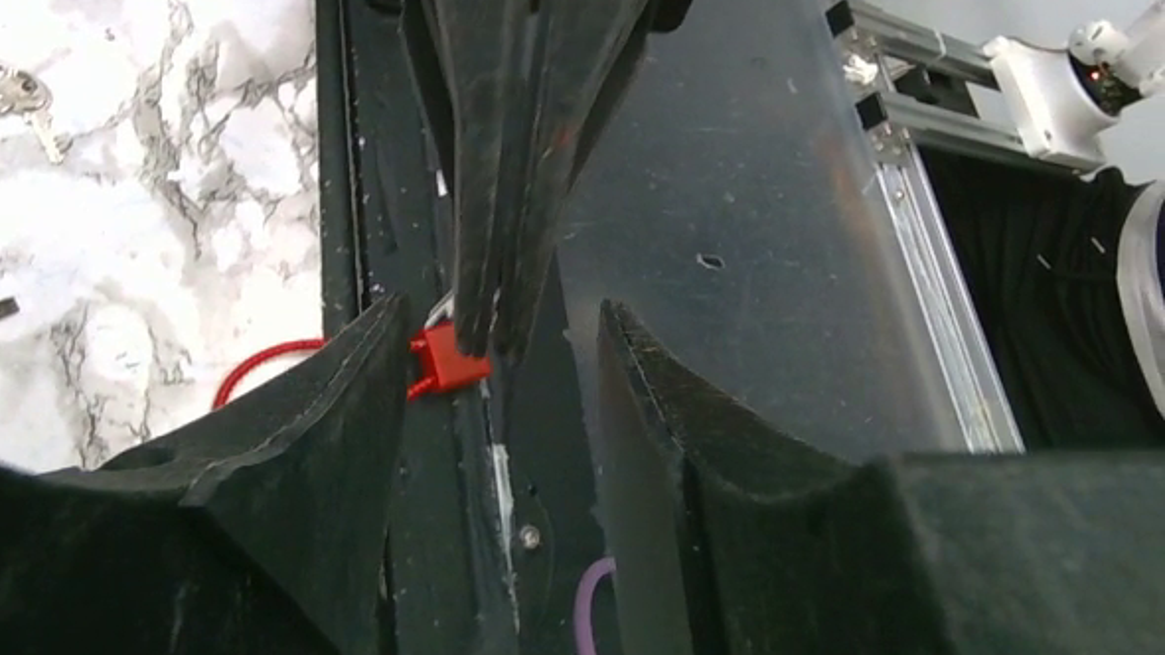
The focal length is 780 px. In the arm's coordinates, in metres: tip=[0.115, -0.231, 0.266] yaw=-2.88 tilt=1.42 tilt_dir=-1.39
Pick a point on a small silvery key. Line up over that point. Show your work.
Small silvery key: pixel (16, 91)
Spot straight below the gripper: (247, 513)
Error right in the picture ≈ -0.140 m
Error up in the picture ≈ 0.173 m
Picture right, in the arm's axes = (cos(yaw), sin(yaw)) = (cos(-2.88), sin(-2.88)) = (-0.966, -0.259)
Picture up, in the arm's axes = (-sin(yaw), cos(yaw)) = (0.259, -0.966)
Move = error right × picture right + error up × picture up = -0.140 × (-0.966, -0.259) + 0.173 × (0.259, -0.966) = (0.180, -0.131) m
New position = tip + move = (0.115, -0.231) + (0.180, -0.131) = (0.295, -0.362) m
Length of the move = √(0.180² + (-0.131)²) = 0.223 m
Already lined up (within 0.02 m)? 0.223 ≥ 0.02, so no
